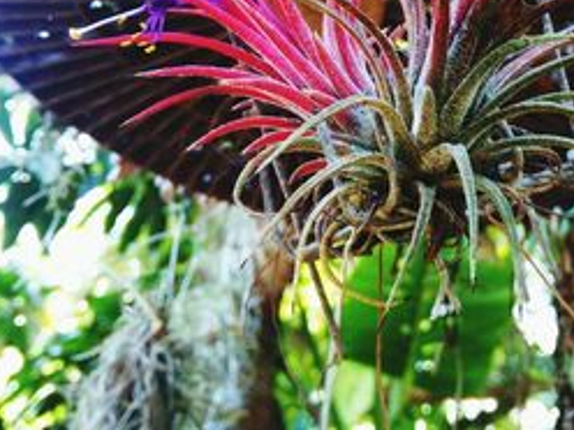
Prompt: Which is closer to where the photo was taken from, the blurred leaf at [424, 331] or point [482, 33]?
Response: point [482, 33]

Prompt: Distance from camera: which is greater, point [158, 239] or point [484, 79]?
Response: point [158, 239]

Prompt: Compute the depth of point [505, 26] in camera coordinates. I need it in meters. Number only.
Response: 0.695

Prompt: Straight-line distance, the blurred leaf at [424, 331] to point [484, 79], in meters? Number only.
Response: 0.574

